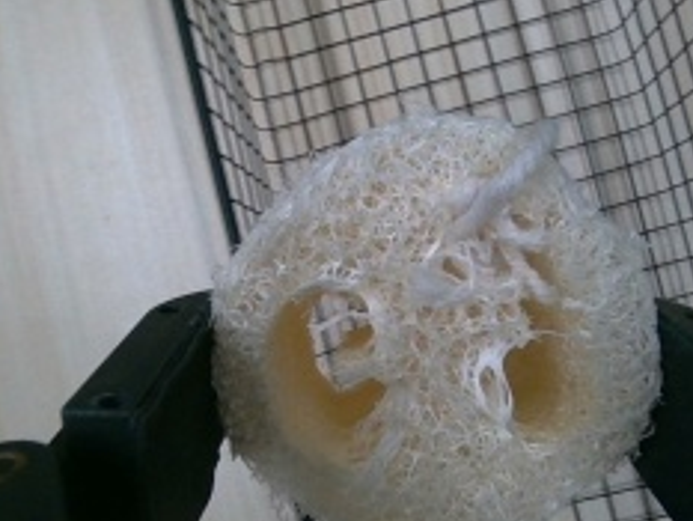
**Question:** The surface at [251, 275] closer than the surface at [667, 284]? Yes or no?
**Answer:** yes

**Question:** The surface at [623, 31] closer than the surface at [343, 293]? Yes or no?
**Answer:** no

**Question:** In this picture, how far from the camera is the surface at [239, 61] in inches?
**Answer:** 10.4 inches

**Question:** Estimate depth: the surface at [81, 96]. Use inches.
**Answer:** 10.6 inches

